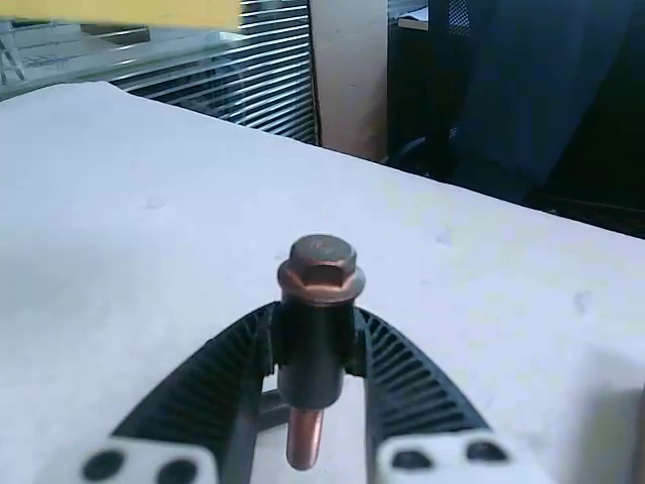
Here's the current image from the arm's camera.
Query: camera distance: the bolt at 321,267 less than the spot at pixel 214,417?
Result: No
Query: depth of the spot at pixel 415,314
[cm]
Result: 30.4 cm
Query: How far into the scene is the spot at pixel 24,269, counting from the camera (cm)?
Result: 32.9 cm
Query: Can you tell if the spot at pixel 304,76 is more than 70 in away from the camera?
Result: No
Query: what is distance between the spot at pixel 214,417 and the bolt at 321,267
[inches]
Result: 1.6 in
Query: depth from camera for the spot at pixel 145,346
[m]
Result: 0.274 m
